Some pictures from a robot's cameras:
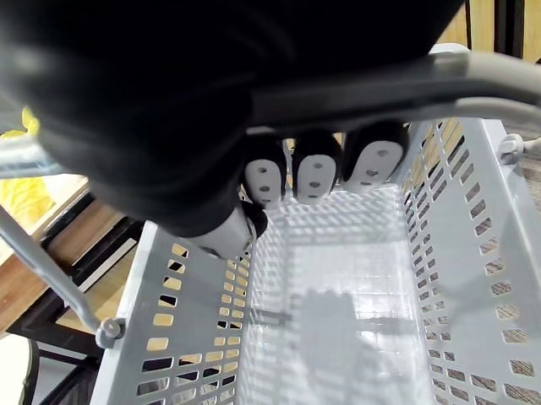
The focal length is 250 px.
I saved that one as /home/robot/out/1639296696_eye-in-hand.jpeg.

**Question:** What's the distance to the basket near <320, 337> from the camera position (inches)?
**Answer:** 12

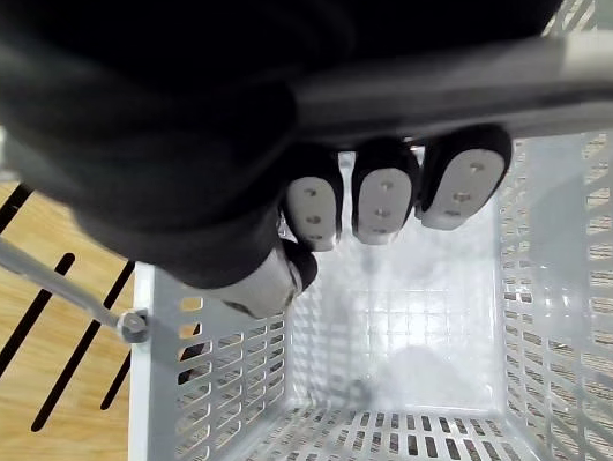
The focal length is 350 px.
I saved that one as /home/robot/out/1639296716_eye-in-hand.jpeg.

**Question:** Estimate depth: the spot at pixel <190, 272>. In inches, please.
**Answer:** 3

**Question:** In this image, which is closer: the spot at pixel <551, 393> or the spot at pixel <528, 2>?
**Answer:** spot at pixel <528, 2>

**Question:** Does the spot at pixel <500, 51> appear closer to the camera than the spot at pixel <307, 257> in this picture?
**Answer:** yes

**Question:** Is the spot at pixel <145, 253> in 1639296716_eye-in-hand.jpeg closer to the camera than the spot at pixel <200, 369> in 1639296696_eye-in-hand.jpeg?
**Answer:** yes

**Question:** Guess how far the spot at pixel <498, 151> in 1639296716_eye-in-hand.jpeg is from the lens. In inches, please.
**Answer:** 3

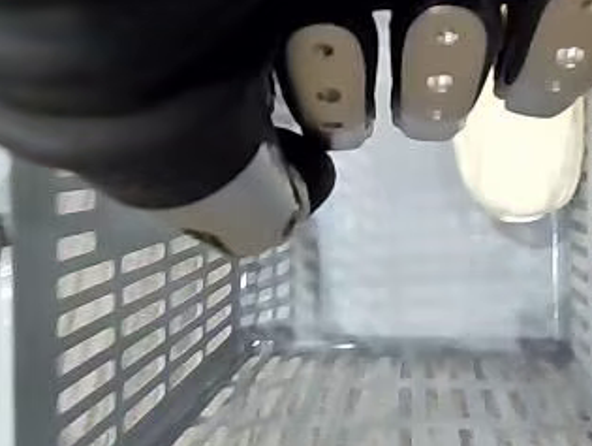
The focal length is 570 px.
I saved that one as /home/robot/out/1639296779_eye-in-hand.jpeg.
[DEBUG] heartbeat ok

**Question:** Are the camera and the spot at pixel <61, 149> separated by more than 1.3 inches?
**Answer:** yes

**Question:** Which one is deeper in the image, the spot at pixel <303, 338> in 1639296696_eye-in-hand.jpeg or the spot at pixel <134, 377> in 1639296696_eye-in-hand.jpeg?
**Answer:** spot at pixel <303, 338> in 1639296696_eye-in-hand.jpeg

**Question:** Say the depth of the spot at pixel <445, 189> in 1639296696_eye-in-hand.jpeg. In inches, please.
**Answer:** 9

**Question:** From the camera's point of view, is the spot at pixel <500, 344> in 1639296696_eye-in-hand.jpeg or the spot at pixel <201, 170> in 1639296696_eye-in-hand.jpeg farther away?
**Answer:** spot at pixel <500, 344> in 1639296696_eye-in-hand.jpeg

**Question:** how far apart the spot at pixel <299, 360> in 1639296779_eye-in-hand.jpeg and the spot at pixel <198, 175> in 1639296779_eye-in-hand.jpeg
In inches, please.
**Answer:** 12

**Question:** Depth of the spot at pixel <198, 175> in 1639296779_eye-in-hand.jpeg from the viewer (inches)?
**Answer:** 3

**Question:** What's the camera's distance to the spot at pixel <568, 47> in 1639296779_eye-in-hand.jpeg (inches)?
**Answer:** 3

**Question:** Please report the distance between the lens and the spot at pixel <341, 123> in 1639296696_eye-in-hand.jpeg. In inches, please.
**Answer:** 3

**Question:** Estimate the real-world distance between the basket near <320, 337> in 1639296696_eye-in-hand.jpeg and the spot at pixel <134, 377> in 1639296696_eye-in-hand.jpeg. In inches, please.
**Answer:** 9

